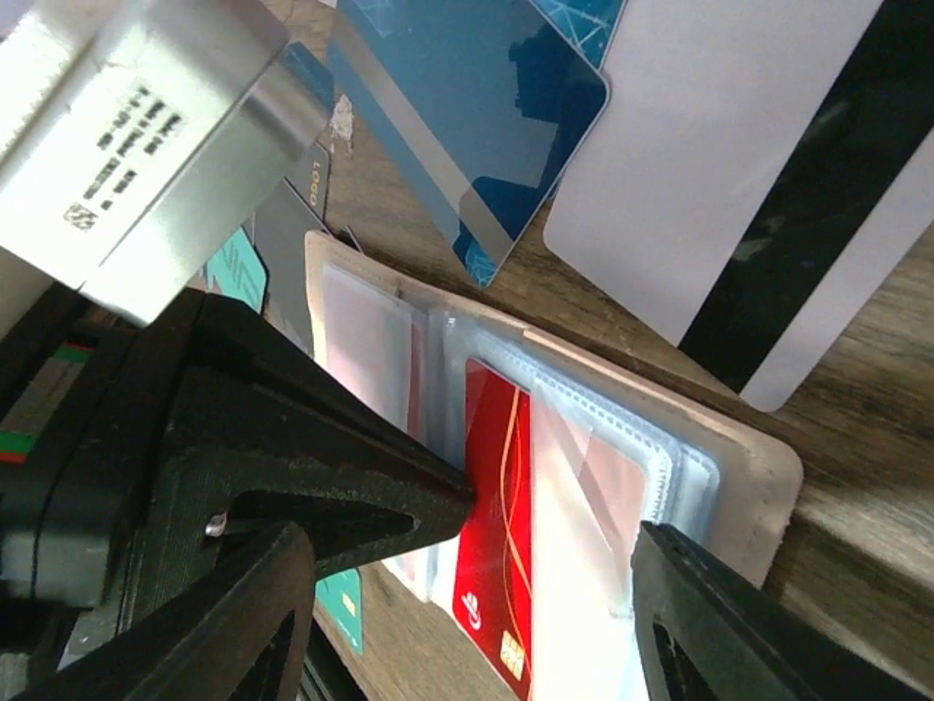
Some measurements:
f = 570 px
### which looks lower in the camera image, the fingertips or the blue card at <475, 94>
the fingertips

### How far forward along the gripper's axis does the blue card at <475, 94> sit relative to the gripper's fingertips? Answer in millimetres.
59 mm

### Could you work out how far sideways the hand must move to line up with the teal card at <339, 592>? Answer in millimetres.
61 mm left

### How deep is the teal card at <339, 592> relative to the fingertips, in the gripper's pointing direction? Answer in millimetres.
119 mm

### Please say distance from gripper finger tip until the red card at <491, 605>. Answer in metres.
0.063 m

